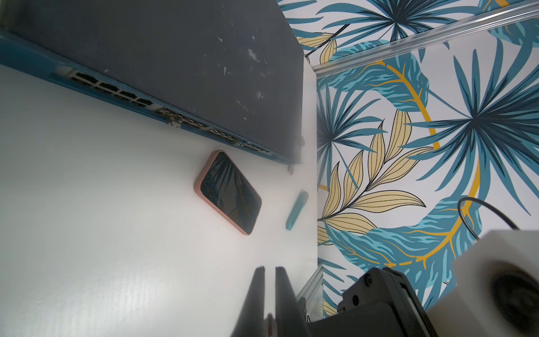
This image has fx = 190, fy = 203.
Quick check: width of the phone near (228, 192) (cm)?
Around 7.6cm, I'd say.
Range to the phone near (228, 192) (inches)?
It's about 11.7in away.
